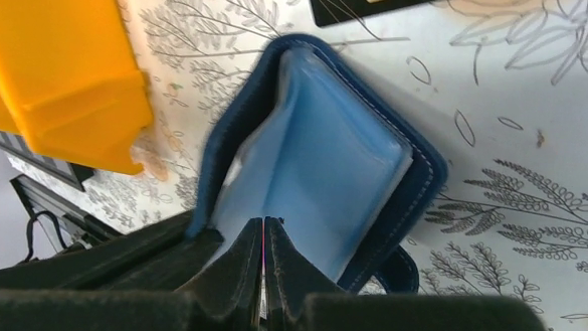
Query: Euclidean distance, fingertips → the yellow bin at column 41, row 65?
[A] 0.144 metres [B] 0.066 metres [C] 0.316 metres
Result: [A] 0.144 metres
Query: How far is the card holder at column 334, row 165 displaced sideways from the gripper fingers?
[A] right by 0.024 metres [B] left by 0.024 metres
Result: [A] right by 0.024 metres
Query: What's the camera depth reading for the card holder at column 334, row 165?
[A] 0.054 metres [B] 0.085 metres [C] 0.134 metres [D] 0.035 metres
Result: [C] 0.134 metres
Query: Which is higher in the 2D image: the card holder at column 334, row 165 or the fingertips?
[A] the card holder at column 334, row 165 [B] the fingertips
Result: [A] the card holder at column 334, row 165
